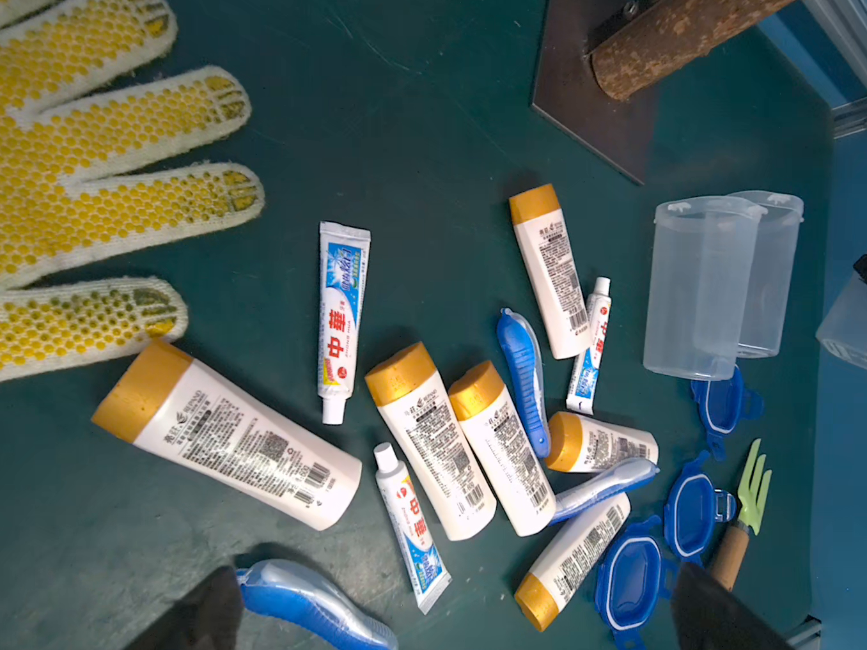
the dark base plate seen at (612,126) separation from fingertips: 37.0 centimeters.
depth of the bottle seen at (484,409): 27.4 centimeters.
sideways offset of the bottle seen at (484,409) from fingertips: 1.8 centimeters to the right.
